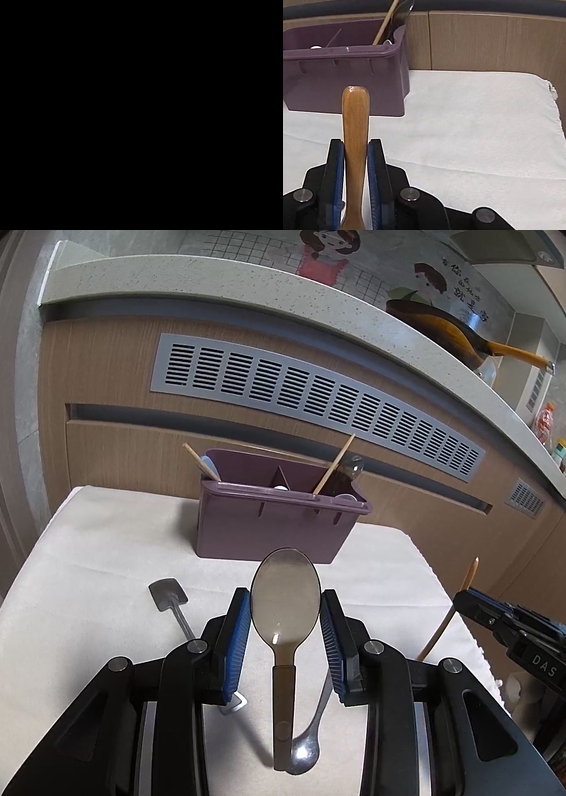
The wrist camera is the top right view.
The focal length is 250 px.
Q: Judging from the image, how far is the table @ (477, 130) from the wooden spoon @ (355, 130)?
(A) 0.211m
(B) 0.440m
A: A
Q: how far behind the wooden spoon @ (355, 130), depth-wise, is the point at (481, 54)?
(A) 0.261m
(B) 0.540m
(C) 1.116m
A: A
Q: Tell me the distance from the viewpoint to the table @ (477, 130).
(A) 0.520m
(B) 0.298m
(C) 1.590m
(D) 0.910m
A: B
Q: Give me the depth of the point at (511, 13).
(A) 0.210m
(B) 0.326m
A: B
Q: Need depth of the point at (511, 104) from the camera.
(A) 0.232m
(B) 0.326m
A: B
